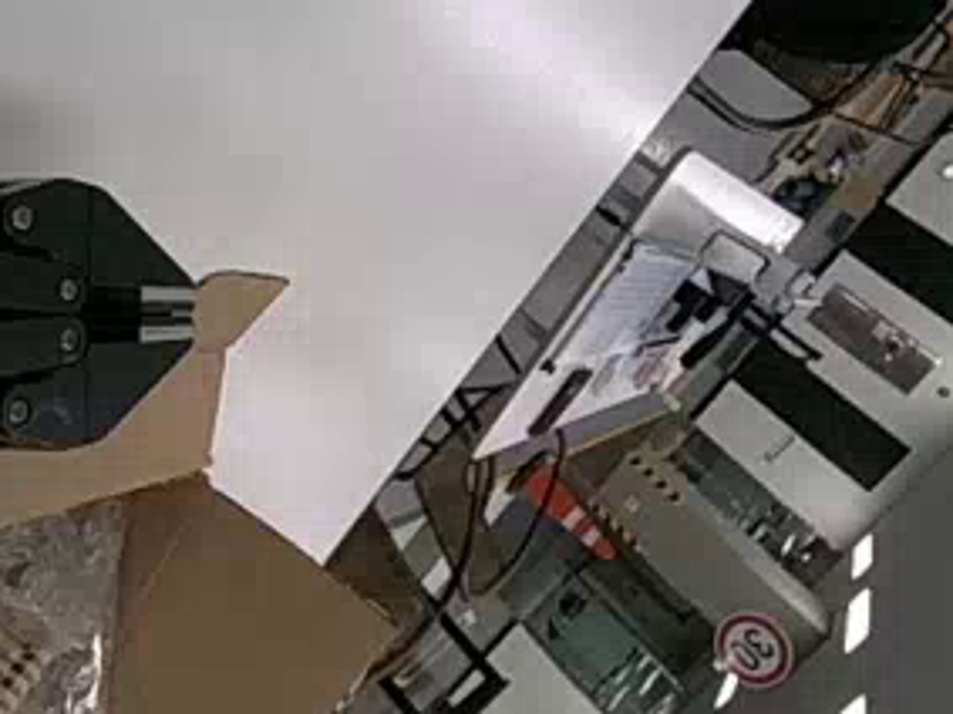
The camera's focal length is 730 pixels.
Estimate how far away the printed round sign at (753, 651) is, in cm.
471.7
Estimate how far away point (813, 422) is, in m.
9.469
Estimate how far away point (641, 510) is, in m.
8.077
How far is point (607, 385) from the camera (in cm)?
153.7
